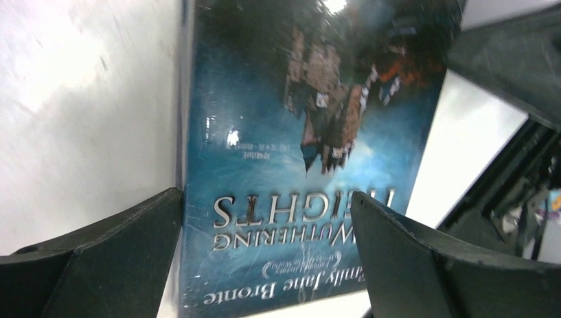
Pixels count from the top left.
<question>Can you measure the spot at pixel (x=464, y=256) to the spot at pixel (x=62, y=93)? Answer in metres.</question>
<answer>0.151 m.</answer>
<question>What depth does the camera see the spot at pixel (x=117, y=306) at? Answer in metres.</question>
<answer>0.087 m.</answer>
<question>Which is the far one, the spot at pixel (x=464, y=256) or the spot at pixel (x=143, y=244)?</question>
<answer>The spot at pixel (x=143, y=244).</answer>
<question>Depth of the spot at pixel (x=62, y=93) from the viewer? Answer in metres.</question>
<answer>0.121 m.</answer>
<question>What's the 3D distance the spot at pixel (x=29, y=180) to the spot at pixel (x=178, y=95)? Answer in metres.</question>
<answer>0.074 m.</answer>
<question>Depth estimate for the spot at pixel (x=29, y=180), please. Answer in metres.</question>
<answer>0.126 m.</answer>
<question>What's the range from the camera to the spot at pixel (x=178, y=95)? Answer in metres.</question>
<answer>0.140 m.</answer>
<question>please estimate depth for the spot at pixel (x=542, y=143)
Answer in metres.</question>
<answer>0.290 m.</answer>
